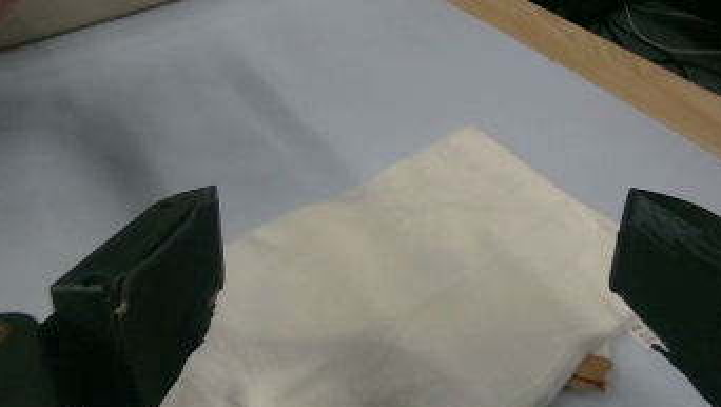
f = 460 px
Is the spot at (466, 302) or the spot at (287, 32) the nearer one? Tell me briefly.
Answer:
The spot at (466, 302), I think.
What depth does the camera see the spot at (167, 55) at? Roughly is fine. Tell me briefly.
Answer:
Its depth is about 14 inches.
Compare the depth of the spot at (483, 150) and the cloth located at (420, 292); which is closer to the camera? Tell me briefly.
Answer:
The cloth located at (420, 292), it seems.
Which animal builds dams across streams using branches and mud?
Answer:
Beavers build dams across streams using branches and mud.
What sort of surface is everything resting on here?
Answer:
It is a flat, pale bluish-grey surface with a light wooden edge along one side.
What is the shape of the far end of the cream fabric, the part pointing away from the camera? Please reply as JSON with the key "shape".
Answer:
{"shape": "pointed corner"}
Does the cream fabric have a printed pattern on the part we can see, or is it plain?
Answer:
The visible part of the cream fabric looks plain, with only soft creases and shading.
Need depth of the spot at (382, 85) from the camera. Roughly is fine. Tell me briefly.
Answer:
Roughly 13 inches.
